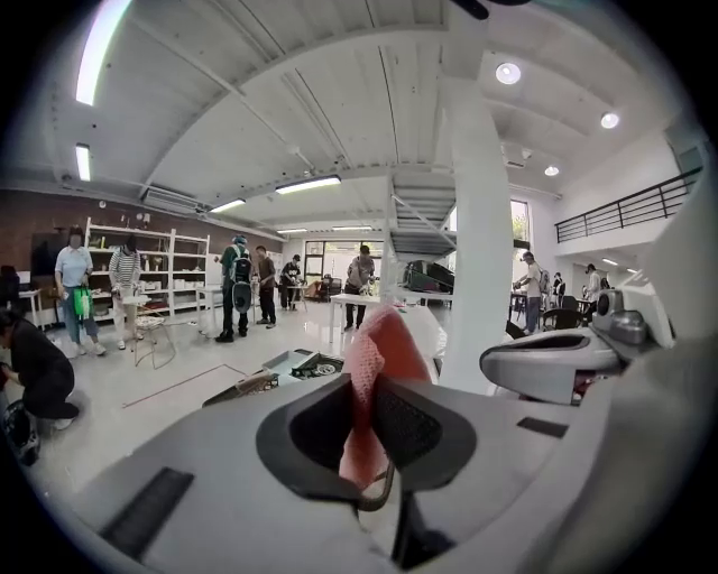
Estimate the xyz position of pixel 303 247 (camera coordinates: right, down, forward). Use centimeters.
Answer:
(-177.2, -129.3, 510.6)

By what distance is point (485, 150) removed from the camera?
651 mm

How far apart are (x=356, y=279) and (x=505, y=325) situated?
102.79 inches

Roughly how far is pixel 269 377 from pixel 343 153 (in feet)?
9.296

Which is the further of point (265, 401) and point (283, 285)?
point (283, 285)

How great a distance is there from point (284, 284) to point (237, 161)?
299.8 centimetres

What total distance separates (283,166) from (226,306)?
254.9 centimetres

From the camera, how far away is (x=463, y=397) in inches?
2.40

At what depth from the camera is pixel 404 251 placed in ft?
6.317

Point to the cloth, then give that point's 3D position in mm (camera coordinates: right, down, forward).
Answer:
[375, 370], at (9, 49, 93)

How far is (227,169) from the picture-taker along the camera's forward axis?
2155 mm

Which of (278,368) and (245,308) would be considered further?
(245,308)

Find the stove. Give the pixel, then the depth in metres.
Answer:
(306, 366), 0.659 metres

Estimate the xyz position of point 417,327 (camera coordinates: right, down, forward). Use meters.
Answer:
(0.617, 0.424, 1.698)

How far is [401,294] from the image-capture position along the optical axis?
111.1cm

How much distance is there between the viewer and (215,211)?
3098mm

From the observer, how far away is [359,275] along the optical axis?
3.116 m

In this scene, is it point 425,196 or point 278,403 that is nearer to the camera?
point 278,403

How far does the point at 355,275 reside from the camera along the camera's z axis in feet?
10.345
